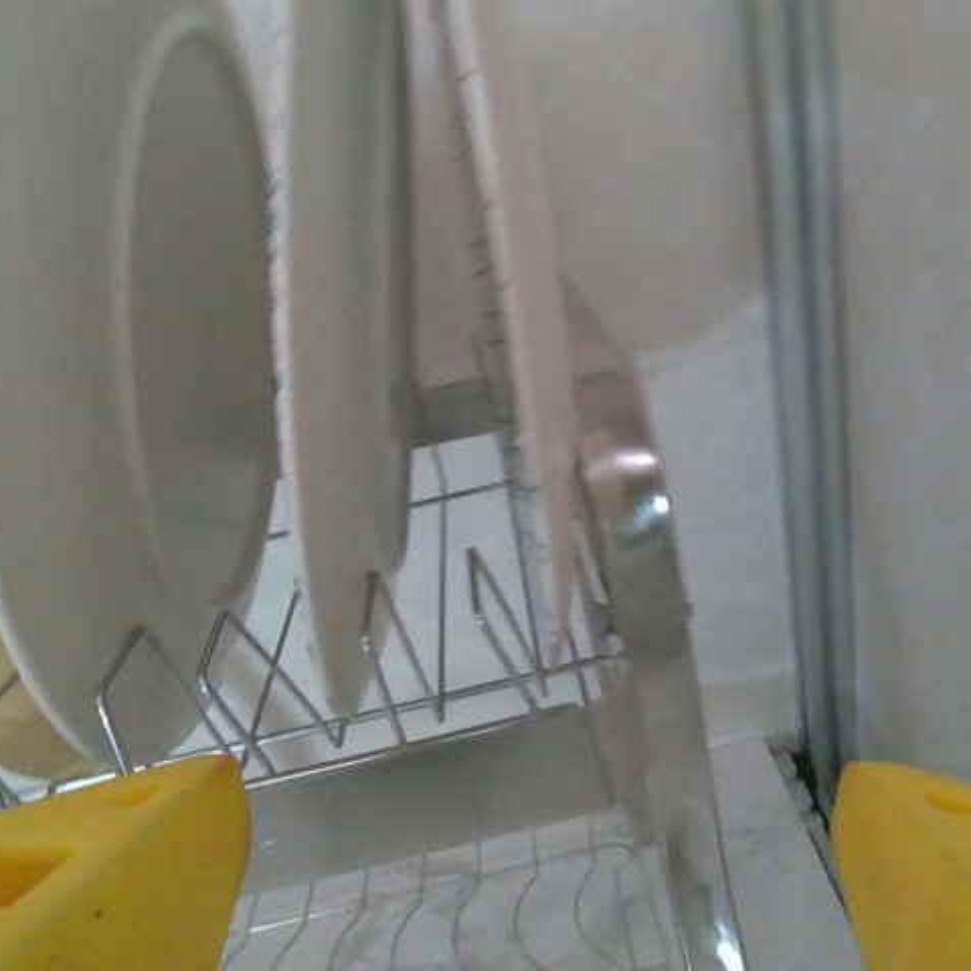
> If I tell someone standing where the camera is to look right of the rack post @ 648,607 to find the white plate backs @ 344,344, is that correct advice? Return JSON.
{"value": "no"}
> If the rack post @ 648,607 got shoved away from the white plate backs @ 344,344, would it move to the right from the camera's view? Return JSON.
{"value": "yes"}
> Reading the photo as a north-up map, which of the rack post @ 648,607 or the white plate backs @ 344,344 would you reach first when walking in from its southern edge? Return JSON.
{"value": "the rack post"}
